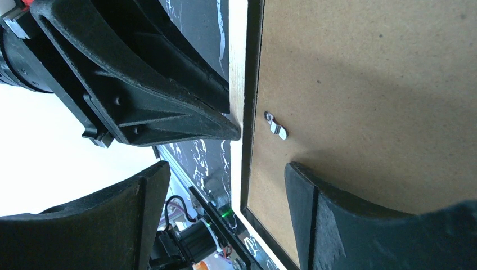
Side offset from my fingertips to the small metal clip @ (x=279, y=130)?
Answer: 32 mm to the right.
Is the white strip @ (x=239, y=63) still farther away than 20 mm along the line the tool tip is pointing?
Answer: Yes.
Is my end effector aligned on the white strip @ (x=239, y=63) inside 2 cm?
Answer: No.
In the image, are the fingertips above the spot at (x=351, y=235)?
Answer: Yes.
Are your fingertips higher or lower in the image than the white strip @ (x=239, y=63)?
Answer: Lower.
